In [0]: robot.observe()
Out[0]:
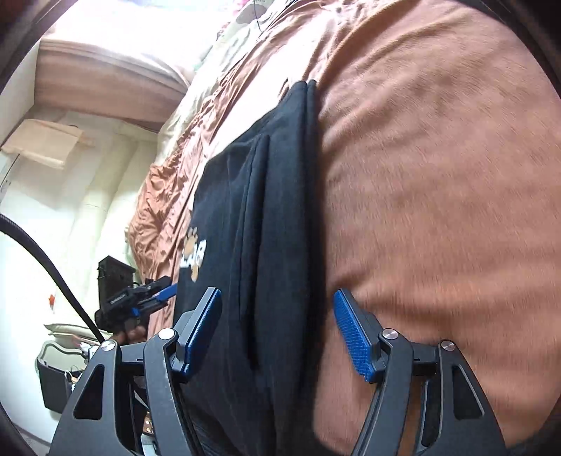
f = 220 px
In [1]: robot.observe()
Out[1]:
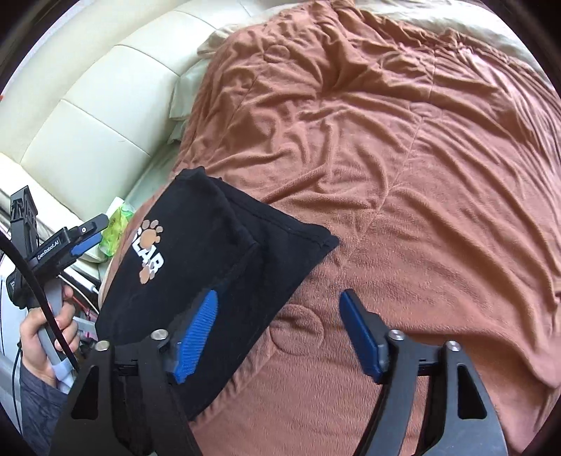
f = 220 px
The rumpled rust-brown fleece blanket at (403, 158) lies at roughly 21.9 cm from the camera.
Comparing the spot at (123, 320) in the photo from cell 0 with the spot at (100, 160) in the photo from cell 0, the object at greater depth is the spot at (100, 160) in the photo from cell 0.
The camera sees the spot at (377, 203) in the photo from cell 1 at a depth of 20.5 cm.
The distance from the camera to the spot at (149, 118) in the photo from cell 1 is 45.0 cm.
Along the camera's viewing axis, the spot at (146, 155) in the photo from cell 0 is 137.4 cm out.
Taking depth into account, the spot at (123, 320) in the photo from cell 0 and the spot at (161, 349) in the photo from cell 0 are 23.4 cm apart.
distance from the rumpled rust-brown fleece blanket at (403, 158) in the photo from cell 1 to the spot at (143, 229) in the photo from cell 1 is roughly 38.1 cm
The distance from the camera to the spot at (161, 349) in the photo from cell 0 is 6.6 cm.
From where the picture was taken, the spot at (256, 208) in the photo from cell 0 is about 15.1 cm away.
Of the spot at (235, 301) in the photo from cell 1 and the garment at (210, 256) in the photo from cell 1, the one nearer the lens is the spot at (235, 301) in the photo from cell 1.
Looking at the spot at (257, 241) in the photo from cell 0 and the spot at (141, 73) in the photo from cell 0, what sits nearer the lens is the spot at (257, 241) in the photo from cell 0.
